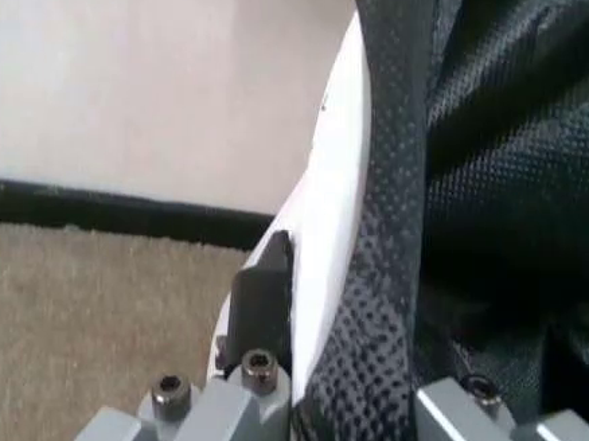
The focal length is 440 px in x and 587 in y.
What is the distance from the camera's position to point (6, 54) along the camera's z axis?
41.9 cm

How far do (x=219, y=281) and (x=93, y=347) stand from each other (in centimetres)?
17.3

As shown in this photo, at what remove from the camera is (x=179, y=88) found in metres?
0.473

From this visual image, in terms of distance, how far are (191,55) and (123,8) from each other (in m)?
0.074

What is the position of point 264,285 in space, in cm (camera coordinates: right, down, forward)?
(-0.8, 1.3, 11.5)

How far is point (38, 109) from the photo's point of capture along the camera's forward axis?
45.7 cm

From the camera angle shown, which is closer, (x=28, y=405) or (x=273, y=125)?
(x=28, y=405)

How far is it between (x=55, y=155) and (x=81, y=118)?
54mm

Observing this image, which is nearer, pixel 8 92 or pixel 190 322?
pixel 8 92

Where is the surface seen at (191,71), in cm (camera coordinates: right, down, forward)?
(-11.1, -11.8, 46.5)

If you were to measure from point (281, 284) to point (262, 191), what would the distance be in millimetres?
463

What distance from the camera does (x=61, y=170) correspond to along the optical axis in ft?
1.646

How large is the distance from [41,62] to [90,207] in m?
0.150

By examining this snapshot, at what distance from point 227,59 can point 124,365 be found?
28.1cm

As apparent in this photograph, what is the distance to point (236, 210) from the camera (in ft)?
1.918

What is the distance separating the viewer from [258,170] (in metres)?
0.552

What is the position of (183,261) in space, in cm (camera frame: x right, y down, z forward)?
(-15.1, 4.2, 57.8)

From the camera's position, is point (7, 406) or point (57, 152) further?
point (57, 152)

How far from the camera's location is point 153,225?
56.8cm

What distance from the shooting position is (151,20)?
16.86 inches

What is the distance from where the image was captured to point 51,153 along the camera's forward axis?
19.21 inches
